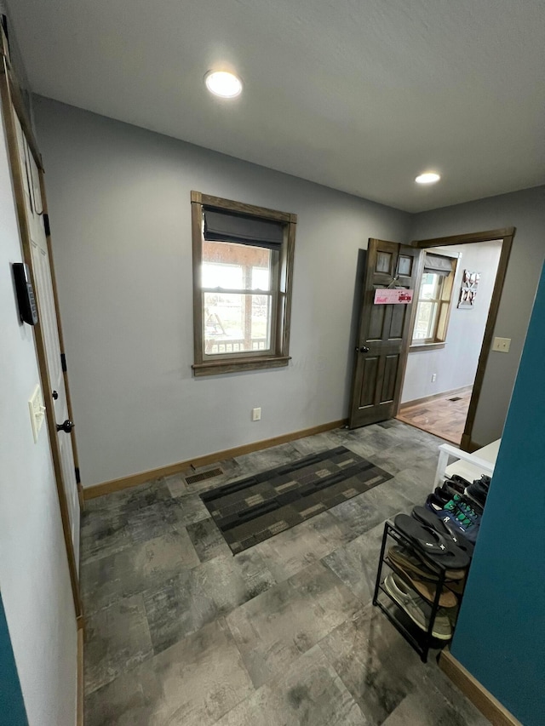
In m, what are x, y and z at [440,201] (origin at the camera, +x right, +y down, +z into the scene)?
(1.71, -1.64, 2.89)

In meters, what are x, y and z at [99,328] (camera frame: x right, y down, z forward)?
(-1.15, -0.23, 1.89)

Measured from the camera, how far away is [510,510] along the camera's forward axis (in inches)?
36.8

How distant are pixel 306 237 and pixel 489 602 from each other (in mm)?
2595

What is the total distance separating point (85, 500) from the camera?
202 centimetres

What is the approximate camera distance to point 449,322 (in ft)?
14.4

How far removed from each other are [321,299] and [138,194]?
175 centimetres

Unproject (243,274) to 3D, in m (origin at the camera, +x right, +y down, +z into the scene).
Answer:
(-0.26, -0.78, 2.49)

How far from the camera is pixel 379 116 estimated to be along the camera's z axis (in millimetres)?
1587

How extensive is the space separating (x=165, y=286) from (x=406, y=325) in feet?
9.10

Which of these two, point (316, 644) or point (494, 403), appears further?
point (494, 403)

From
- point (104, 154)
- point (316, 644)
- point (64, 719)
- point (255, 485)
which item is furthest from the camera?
point (255, 485)

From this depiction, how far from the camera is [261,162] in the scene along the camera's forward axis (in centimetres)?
221

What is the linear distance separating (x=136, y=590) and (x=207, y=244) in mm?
2259

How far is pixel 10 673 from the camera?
452mm

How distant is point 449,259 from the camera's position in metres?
4.09

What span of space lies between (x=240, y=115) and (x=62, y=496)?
2117 mm

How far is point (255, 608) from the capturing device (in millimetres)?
1372

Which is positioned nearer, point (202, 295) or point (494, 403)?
point (202, 295)

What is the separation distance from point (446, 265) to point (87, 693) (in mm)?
5137

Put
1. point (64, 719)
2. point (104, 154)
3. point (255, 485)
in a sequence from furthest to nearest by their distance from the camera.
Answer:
point (255, 485) > point (104, 154) > point (64, 719)

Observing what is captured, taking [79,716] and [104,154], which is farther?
[104,154]

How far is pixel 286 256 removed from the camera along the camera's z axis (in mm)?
2523
